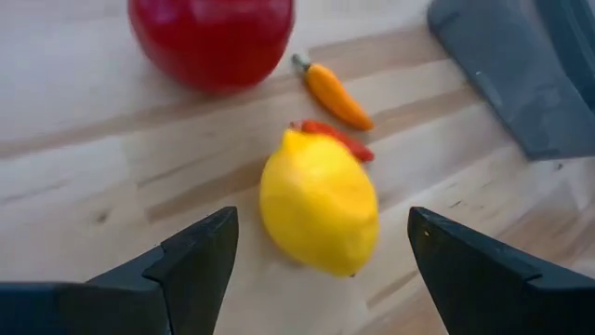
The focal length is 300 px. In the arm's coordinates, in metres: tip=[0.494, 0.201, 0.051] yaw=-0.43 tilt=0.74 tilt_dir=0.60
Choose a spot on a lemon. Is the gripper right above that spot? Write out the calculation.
Lemon: at (318, 206)
Spot straight below the gripper: (312, 225)
Offset right in the picture ≈ 0.001 m
Offset up in the picture ≈ 0.007 m
Picture right, in the arm's axes = (cos(yaw), sin(yaw)) = (cos(-0.43), sin(-0.43)) = (0.909, -0.417)
Picture up, in the arm's axes = (-sin(yaw), cos(yaw)) = (0.417, 0.909)
Move = offset right × picture right + offset up × picture up = 0.001 × (0.909, -0.417) + 0.007 × (0.417, 0.909) = (0.004, 0.006) m
New position = tip + move = (0.494, 0.201) + (0.004, 0.006) = (0.498, 0.207) m
Distance to move = √(0.004² + 0.006²) = 0.007 m
Lined up (within 0.02 m)? 0.007 < 0.02, so yes
